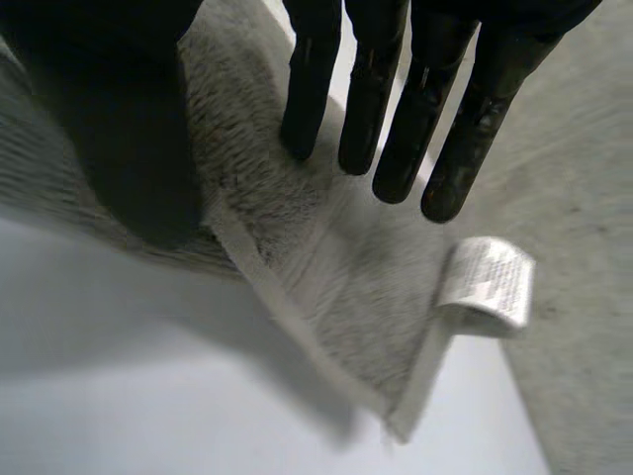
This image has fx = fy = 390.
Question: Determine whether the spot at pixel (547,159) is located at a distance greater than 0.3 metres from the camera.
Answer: yep

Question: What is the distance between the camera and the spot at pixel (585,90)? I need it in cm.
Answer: 53 centimetres

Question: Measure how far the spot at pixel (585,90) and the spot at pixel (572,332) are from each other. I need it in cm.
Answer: 33 centimetres

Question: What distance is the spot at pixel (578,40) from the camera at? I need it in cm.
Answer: 54 centimetres

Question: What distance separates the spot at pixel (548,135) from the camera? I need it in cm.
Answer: 55 centimetres

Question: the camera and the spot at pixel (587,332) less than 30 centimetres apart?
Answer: nope

